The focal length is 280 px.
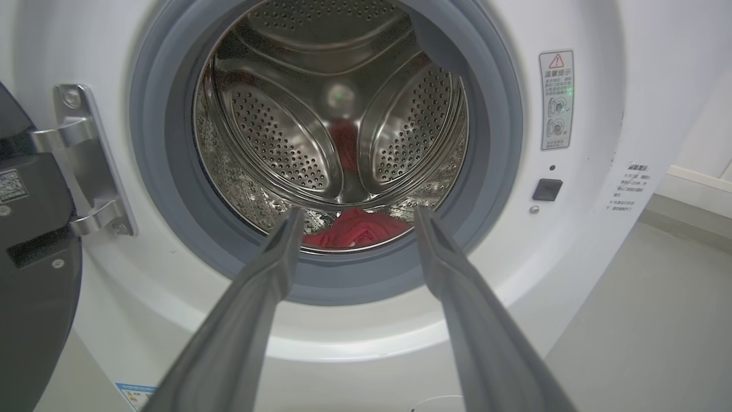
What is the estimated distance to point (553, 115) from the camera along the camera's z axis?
22.9cm

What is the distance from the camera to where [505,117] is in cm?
22.7

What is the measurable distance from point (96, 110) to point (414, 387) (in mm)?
478

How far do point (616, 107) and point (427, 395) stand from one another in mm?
428

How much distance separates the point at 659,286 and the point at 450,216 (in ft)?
3.40

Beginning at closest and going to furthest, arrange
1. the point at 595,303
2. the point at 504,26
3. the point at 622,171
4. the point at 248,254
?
the point at 504,26 < the point at 622,171 < the point at 248,254 < the point at 595,303

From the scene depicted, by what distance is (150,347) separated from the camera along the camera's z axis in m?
0.33

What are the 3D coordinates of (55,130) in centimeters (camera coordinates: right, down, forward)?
(-22.8, -4.8, 19.5)

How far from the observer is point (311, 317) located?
1.118 feet

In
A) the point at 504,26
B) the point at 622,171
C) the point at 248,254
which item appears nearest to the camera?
the point at 504,26

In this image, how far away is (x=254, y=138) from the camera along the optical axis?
0.61m

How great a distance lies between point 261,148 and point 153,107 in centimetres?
40.9

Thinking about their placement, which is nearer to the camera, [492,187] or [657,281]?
[492,187]

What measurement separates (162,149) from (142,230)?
0.317 feet

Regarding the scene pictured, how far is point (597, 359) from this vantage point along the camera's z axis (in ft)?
2.04

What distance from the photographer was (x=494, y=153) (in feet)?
0.80

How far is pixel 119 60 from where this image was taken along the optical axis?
202mm

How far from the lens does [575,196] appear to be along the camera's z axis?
0.26m

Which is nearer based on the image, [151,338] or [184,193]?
[184,193]

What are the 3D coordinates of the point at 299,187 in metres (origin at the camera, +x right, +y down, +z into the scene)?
(-0.150, -0.020, 0.649)

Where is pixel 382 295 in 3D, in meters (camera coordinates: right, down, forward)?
(0.021, 0.115, 0.324)

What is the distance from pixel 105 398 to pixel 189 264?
0.43 metres
